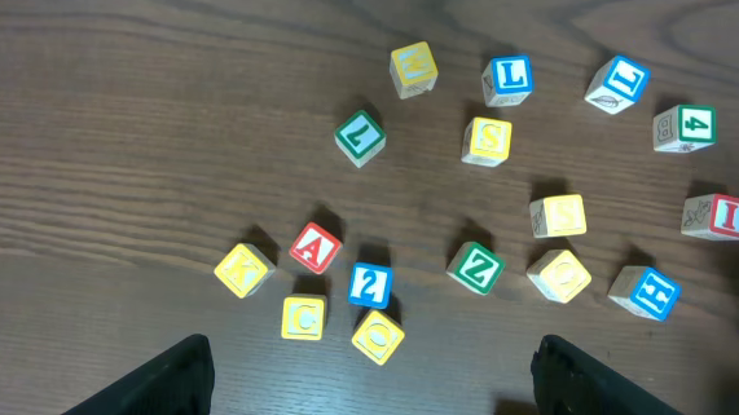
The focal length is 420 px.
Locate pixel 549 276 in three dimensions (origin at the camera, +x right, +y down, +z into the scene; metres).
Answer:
(0.135, 0.051, 0.314)

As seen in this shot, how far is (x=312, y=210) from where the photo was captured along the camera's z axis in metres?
0.35

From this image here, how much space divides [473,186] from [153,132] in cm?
27.4

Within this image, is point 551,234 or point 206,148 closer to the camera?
point 551,234

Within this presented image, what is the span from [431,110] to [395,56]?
5.6cm

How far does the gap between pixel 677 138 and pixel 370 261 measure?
261 mm

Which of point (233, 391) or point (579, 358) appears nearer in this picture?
point (579, 358)

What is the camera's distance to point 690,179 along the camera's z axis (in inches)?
13.92

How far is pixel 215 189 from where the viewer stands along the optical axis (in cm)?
35.0

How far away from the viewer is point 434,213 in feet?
1.15

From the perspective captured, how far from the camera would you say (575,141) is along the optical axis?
0.36 m

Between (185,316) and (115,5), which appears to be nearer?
(185,316)

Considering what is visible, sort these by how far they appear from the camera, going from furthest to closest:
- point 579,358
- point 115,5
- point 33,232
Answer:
point 115,5 > point 33,232 > point 579,358

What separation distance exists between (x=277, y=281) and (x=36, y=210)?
0.21 m

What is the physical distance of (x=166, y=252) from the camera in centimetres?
34.4

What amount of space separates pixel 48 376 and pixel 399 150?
0.34 m

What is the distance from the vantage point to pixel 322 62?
1.193 feet

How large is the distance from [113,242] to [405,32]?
0.998ft

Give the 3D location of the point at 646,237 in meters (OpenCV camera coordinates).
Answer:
(0.231, 0.025, 0.348)

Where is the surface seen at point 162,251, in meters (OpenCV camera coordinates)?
(-0.170, 0.036, 0.344)

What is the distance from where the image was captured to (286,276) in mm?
342

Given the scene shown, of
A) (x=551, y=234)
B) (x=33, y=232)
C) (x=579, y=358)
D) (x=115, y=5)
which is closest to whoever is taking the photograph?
(x=579, y=358)

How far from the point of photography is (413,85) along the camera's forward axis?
0.34 m
